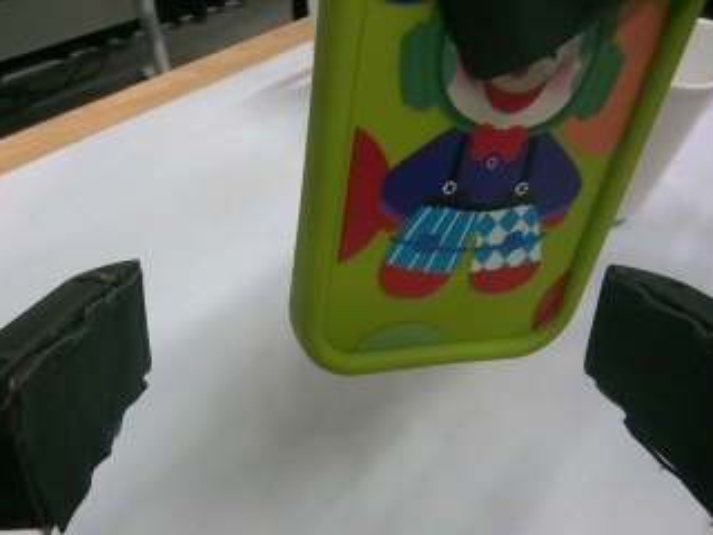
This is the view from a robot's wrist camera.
I want to know how far point (593, 446) is from the camera. (in cm) -> 21.8 cm
For this photo, is point (65, 306) or point (460, 388) closer to the camera? -> point (65, 306)
Is the long white tray located at (687, 90) less than 42 cm away from where the picture was taken? -> yes
